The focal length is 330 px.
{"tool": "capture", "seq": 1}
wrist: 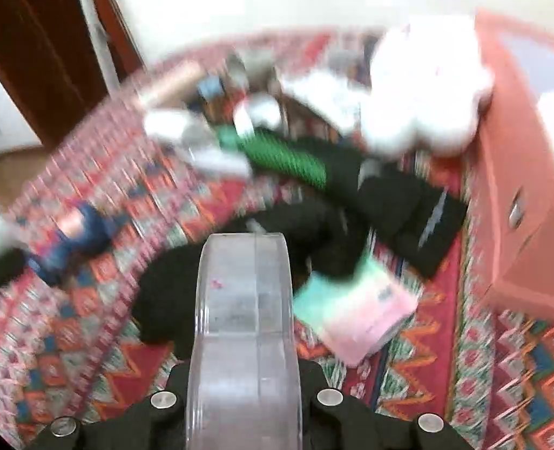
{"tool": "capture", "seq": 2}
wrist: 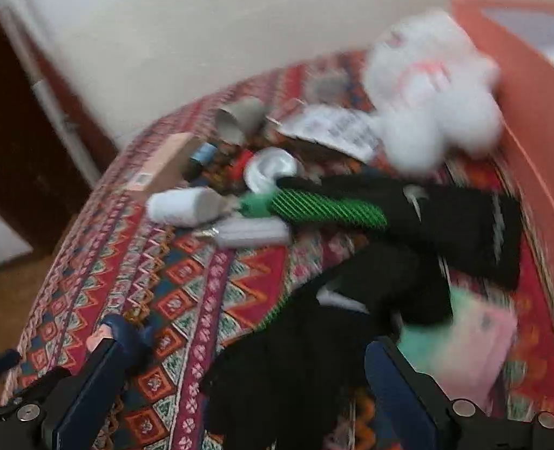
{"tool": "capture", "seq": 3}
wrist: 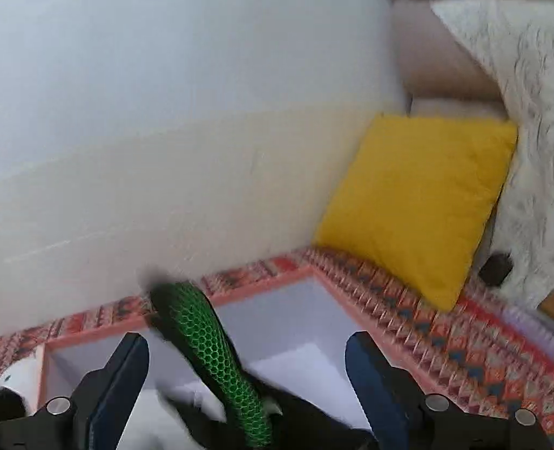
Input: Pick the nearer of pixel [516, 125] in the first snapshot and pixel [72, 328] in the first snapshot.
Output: Pixel [516, 125] in the first snapshot.
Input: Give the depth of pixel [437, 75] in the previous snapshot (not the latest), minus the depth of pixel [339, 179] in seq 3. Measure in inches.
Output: -19.2 in.
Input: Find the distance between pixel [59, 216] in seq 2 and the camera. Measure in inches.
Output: 61.7 in.
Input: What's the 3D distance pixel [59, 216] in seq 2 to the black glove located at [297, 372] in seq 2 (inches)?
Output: 72.7 in.
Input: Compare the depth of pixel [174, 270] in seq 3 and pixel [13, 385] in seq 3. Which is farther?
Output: Pixel [174, 270] in seq 3.
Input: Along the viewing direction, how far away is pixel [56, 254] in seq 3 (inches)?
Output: 21.8 in.
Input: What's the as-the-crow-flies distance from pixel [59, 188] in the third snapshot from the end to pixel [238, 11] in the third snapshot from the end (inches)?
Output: 23.8 in.
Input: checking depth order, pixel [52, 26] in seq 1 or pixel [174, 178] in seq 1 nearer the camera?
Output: Pixel [174, 178] in seq 1.
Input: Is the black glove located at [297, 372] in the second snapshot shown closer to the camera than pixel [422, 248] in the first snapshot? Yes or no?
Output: Yes.
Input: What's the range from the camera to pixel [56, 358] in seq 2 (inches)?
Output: 12.2 in.
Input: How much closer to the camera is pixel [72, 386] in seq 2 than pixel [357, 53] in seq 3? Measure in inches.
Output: 24.1 in.
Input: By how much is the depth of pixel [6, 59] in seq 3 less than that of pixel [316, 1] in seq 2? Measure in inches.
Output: 7.0 in.
